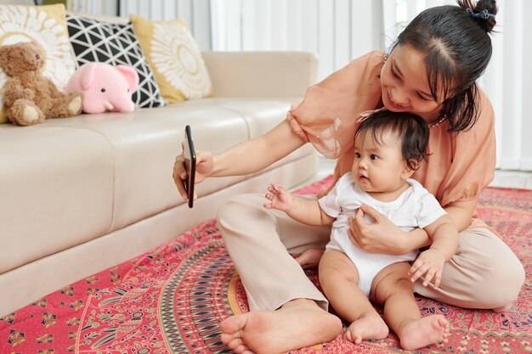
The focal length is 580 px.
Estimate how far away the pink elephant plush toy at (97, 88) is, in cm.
202.1
